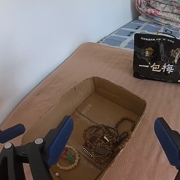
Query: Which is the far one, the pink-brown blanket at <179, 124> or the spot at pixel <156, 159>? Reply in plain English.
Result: It's the pink-brown blanket at <179, 124>.
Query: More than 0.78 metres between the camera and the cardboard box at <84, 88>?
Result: No
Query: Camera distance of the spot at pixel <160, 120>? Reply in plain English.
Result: Around 0.096 metres.
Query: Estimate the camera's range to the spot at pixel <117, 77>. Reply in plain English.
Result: It's about 0.392 metres away.
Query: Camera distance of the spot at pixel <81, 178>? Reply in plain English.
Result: The camera is 0.202 metres from the spot at pixel <81, 178>.
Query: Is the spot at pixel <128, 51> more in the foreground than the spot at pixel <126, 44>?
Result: Yes
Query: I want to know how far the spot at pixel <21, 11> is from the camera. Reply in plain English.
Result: Roughly 0.288 metres from the viewpoint.
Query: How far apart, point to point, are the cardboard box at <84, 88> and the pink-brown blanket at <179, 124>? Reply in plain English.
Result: ~0.271 metres
